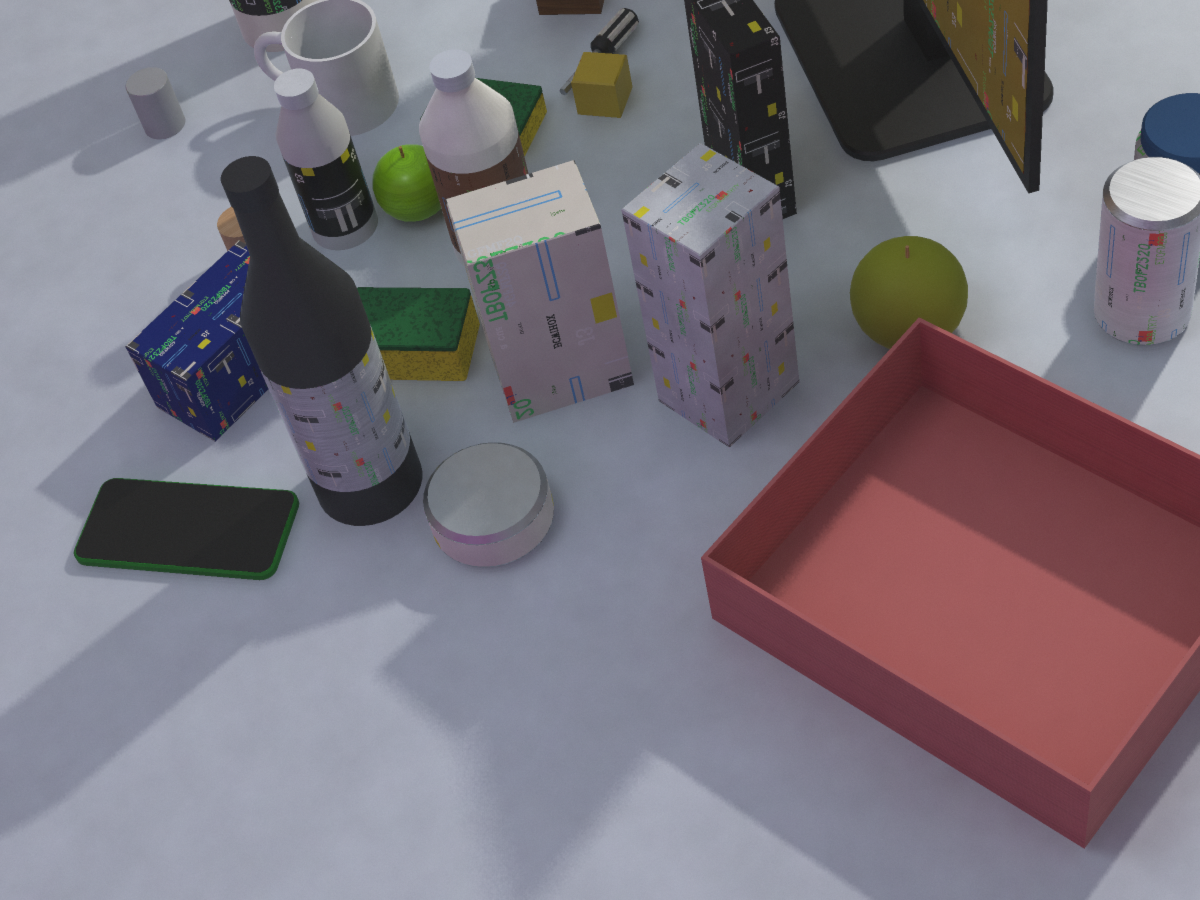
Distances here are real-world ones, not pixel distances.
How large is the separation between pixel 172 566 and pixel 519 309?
0.299 m

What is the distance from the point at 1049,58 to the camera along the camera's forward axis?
1.520 metres

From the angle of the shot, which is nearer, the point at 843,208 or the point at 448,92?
the point at 448,92

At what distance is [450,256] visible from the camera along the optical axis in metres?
1.484

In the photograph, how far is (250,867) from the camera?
1.188 metres

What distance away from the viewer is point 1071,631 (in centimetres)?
120.0

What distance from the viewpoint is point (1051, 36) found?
153.5 cm

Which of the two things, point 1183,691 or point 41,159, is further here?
point 41,159

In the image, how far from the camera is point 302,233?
4.998 feet

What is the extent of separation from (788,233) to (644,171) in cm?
13.5

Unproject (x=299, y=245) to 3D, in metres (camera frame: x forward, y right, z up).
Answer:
(1.169, -0.182, 0.124)

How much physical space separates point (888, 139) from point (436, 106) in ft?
1.163

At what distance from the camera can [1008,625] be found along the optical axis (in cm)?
121.0

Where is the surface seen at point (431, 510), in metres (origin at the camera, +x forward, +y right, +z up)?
(1.292, -0.113, -0.040)

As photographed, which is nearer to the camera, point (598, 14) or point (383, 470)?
point (383, 470)

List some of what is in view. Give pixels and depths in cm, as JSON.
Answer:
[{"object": "cylinder", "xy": [155, 103], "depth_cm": 158.7}, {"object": "mug", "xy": [343, 75], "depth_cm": 153.6}]

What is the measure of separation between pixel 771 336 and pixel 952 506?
0.164 m

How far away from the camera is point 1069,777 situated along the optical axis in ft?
3.504
